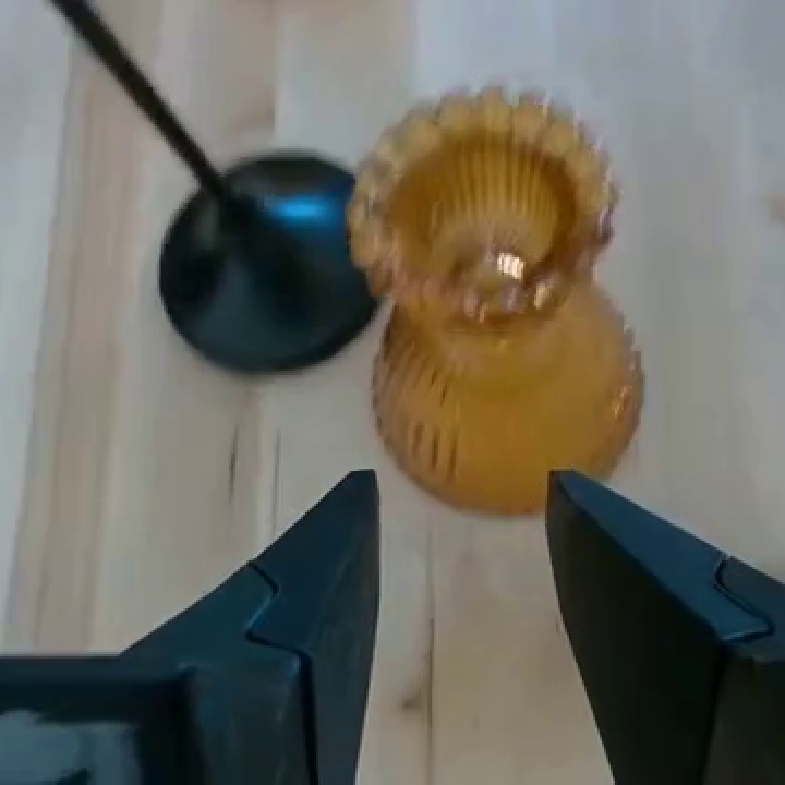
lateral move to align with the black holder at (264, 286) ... Left: 5.0 cm
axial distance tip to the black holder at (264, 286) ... 9.2 cm
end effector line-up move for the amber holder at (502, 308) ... Right: 0.3 cm, up: 3.1 cm
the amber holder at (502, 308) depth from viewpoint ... 10.2 cm
